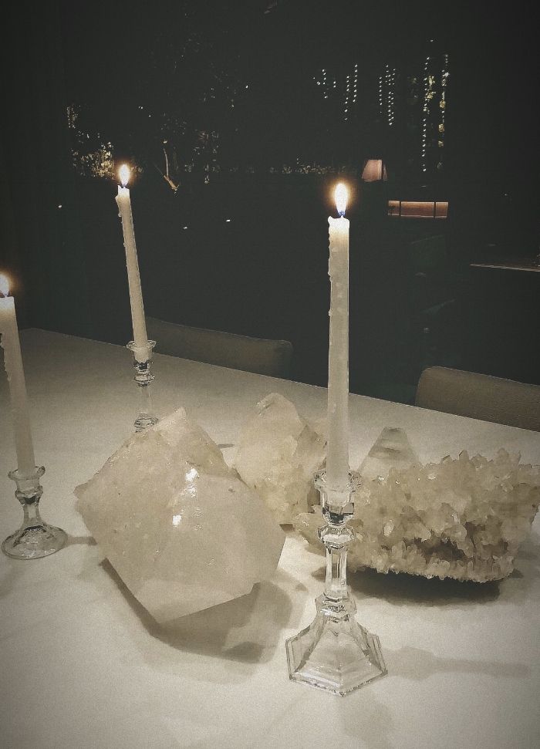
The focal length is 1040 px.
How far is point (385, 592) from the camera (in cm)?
100.7
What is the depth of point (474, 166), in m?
2.449
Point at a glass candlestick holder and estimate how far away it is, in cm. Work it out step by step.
Pixel: (336, 608)
Opposite edges: (325, 473), (335, 693)
Size in the image = √((335 − 325)² + (693 − 473)²) = 220 px
Real size ≈ 19.2 cm
Distance from the camera = focal length × real size / size in the image = 1040 × 19.2 / 220 = 90.8 cm
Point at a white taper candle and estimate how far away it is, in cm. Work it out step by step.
Pixel: (338, 347)
Opposite edges: (338, 486), (340, 183)
Size in the image = √((340 − 338)² + (486 − 183)²) = 303 px
Real size ≈ 24.1 cm
Distance from the camera = focal length × real size / size in the image = 1040 × 24.1 / 303 = 82.7 cm
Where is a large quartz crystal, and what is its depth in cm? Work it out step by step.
Pixel: (180, 521)
Opposite edges: (116, 452), (244, 592)
Size in the image = √((244 − 116)² + (592 − 452)²) = 190 px
Real size ≈ 17.7 cm
Distance from the camera = focal length × real size / size in the image = 1040 × 17.7 / 190 = 96.9 cm
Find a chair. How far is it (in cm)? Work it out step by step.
Pixel: (221, 348)
Opposite edges: (147, 331), (289, 362)
Size in the image = √((289 − 147)² + (362 − 331)²) = 145 px
Real size ≈ 28.2 cm
Distance from the camera = focal length × real size / size in the image = 1040 × 28.2 / 145 = 202.3 cm
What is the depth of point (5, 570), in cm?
106.8
